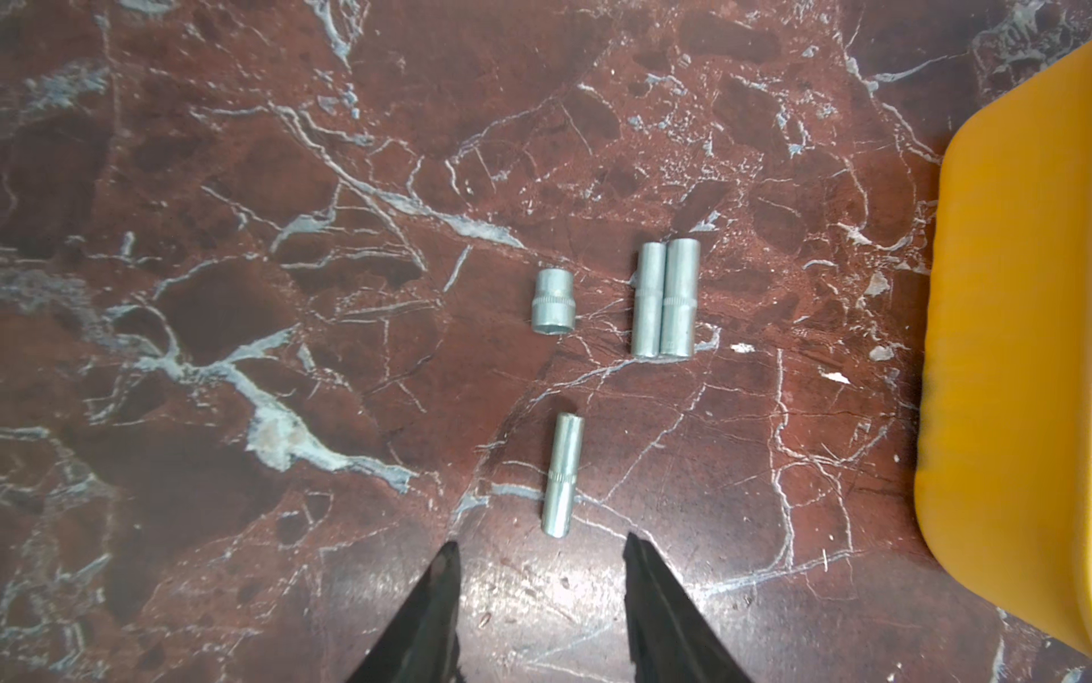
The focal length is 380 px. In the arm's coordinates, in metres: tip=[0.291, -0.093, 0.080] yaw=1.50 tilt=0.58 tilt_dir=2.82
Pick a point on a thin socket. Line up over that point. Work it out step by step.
Thin socket: at (561, 476)
Spot straight below the gripper: (519, 483)
Error right in the image ≈ 0.016 m
Error up in the image ≈ 0.004 m
Image right, in the arm's axes = (cos(yaw), sin(yaw)) = (cos(1.50), sin(1.50)) = (0.071, 0.997)
Image up, in the arm's axes = (-sin(yaw), cos(yaw)) = (-0.997, 0.071)
Move = error right · image right + error up · image up = 0.016 · (0.071, 0.997) + 0.004 · (-0.997, 0.071) = (-0.003, 0.016) m
Goal = tip + move = (0.291, -0.093) + (-0.003, 0.016) = (0.288, -0.077) m
Distance to move = √((-0.003)² + 0.016²) = 0.016 m
Lined up already (within 0.02 m)? 0.016 < 0.02, so yes
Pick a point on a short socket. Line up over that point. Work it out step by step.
Short socket: at (552, 301)
Spot straight below the gripper: (519, 483)
Error right in the image ≈ 0.011 m
Error up in the image ≈ 0.069 m
Image right, in the arm's axes = (cos(yaw), sin(yaw)) = (cos(1.50), sin(1.50)) = (0.071, 0.997)
Image up, in the arm's axes = (-sin(yaw), cos(yaw)) = (-0.997, 0.071)
Move = error right · image right + error up · image up = 0.011 · (0.071, 0.997) + 0.069 · (-0.997, 0.071) = (-0.068, 0.016) m
Goal = tip + move = (0.291, -0.093) + (-0.068, 0.016) = (0.223, -0.077) m
Distance to move = √((-0.068)² + 0.016²) = 0.070 m
Lined up already (within 0.02 m)? 0.070 ≥ 0.02, so no
